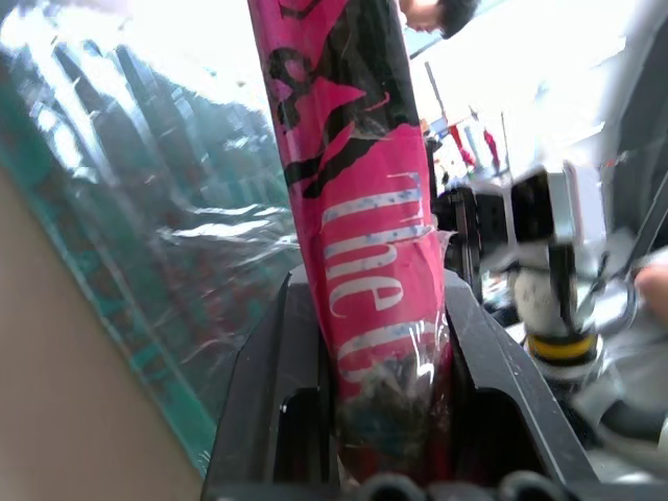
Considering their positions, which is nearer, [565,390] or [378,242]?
[378,242]

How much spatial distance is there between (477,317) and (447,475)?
0.082ft

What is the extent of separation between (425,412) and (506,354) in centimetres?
1.6

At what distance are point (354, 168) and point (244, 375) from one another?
34 millimetres

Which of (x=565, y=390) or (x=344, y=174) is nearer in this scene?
(x=344, y=174)

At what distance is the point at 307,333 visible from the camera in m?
0.065

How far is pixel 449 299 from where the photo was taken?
7.3 cm

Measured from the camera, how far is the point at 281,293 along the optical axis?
75 millimetres

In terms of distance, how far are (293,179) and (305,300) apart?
0.073 feet

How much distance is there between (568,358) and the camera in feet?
1.099

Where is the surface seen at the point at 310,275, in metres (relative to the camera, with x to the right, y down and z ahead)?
(-0.004, 0.003, 0.063)

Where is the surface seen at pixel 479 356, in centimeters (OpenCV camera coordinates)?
(2.2, 1.6, 6.1)

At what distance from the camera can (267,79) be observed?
6.2cm

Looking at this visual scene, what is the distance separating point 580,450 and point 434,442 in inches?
0.75

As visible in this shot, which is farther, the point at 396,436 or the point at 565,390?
the point at 565,390

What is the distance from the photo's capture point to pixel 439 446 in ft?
0.201

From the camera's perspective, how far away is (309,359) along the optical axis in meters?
0.061

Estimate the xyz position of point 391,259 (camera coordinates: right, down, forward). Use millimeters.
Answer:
(8, 1, 57)

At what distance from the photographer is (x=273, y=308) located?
73 mm

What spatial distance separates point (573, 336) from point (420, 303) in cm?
32.8

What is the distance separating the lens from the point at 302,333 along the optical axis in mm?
65
